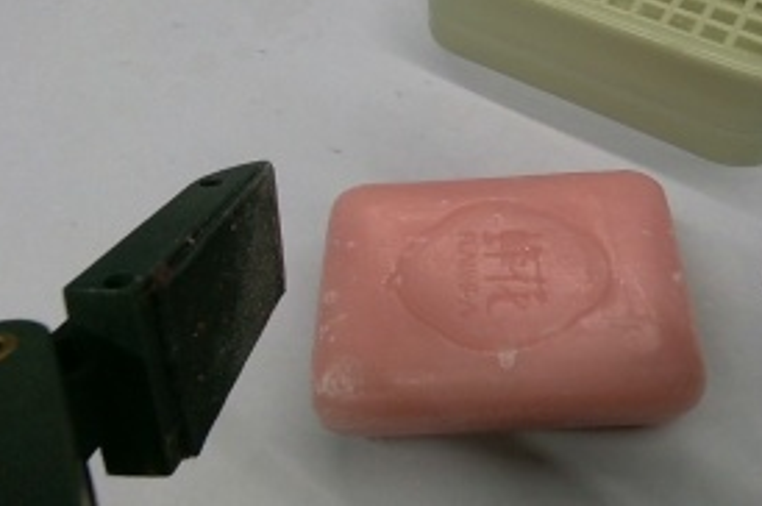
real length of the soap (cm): 7
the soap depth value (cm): 12
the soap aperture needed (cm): 5
